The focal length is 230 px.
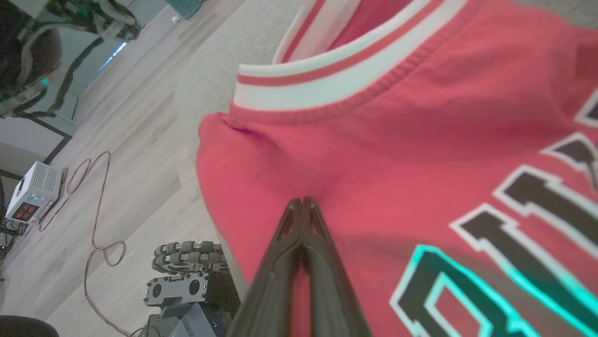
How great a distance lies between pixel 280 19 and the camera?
0.280m

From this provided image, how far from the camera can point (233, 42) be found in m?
0.334

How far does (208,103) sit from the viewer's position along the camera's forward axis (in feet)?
0.954

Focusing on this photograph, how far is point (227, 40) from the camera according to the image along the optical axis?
1.152 ft

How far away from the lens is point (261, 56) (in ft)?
0.858

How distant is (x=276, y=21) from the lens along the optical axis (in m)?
0.284
